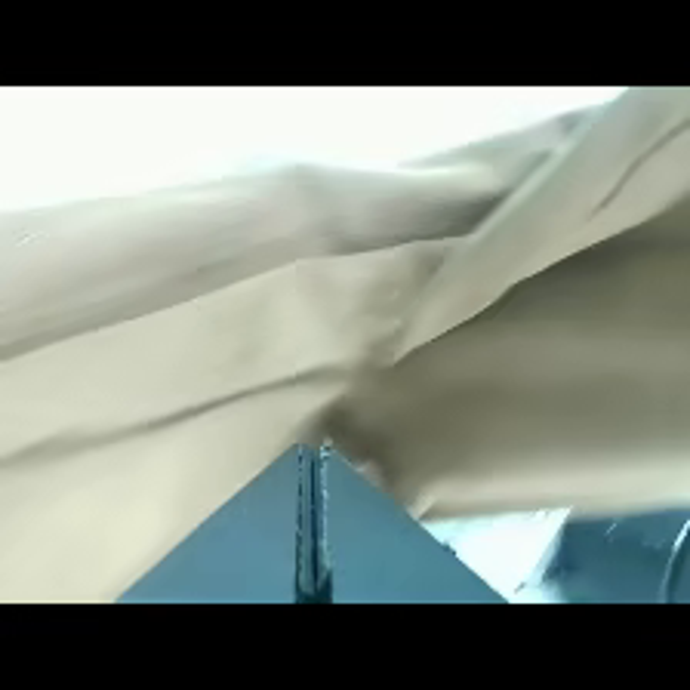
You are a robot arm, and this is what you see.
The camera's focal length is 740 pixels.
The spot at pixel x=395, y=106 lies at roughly 13.2 in from the camera.
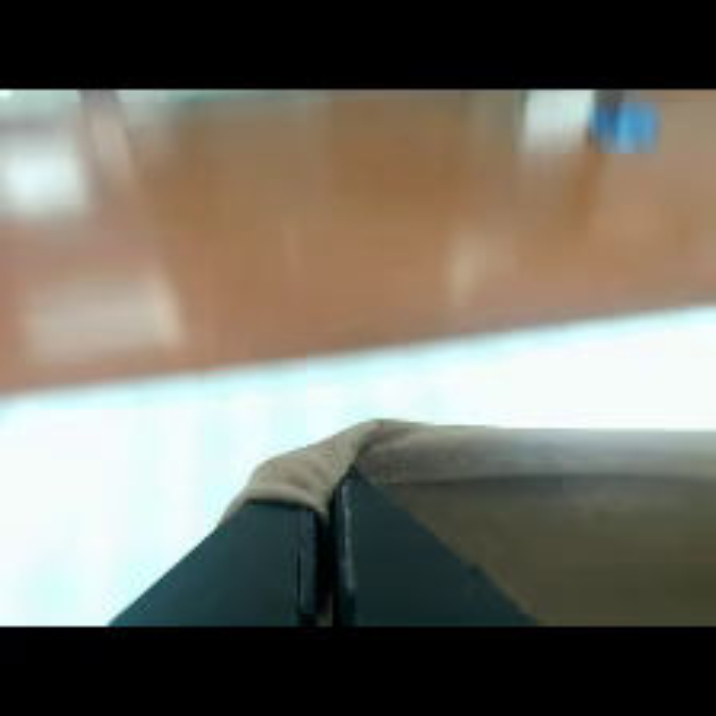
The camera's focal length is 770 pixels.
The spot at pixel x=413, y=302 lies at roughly 36.4 in from the camera.
